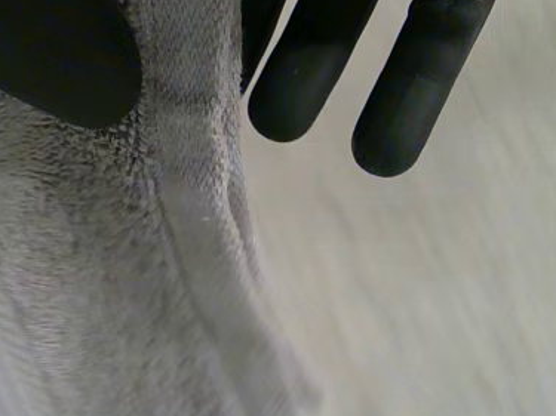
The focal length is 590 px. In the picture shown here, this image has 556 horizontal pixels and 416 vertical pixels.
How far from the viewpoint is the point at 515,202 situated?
1.848ft

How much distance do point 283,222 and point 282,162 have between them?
6.5 cm

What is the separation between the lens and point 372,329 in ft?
1.883

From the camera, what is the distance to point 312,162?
2.034ft

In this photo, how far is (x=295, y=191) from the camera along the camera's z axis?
61.8 centimetres

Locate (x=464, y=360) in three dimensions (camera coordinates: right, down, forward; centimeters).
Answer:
(16.2, 13.3, 55.0)

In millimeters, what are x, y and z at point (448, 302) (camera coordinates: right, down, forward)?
(153, 85, 562)

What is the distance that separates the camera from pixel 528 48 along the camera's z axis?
58.5 centimetres

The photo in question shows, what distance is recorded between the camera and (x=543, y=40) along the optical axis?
1.912ft

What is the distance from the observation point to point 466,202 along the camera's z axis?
22.60 inches

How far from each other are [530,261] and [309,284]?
0.199m

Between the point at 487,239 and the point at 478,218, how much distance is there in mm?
20

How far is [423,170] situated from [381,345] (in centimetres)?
17.1

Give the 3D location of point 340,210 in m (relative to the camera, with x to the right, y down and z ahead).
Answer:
(0.061, 0.002, 0.603)

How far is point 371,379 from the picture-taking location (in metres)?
0.566

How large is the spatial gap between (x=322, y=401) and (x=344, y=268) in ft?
0.414

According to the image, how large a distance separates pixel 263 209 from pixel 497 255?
8.90 inches

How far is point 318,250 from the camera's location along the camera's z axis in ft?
1.971
